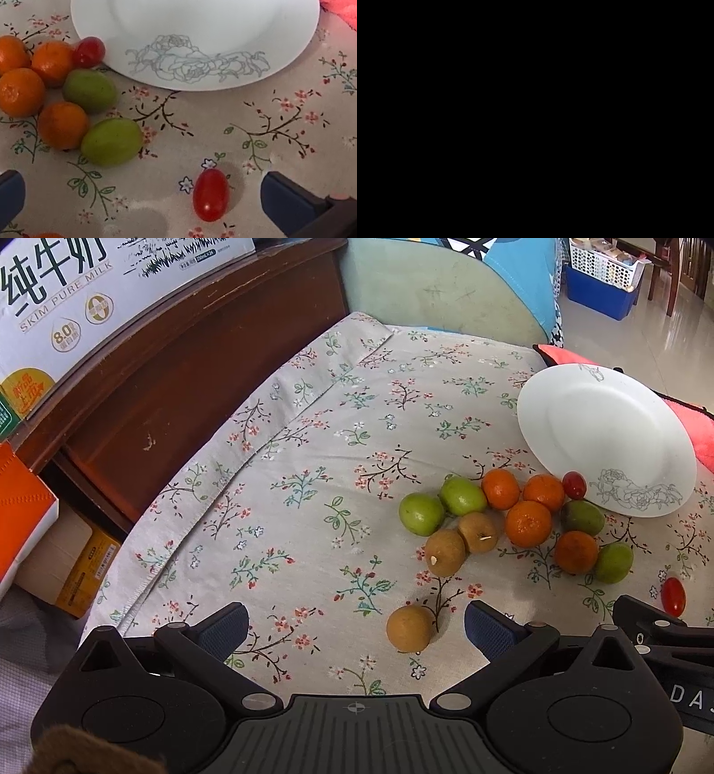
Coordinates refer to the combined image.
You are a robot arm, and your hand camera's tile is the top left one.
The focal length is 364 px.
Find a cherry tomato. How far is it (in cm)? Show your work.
Location: (89, 52)
Edges: (73, 52), (105, 52)
Apparent size = 105 - 73 = 32 px
Physical size ~ 2.2 cm
Distance from the camera = focal length * physical size / apparent size = 364 * 2.2 / 32 = 25.0 cm
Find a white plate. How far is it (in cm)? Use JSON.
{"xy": [196, 4], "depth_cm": 29.7}
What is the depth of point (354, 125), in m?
0.236
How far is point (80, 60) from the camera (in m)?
0.242
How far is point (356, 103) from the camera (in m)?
0.247
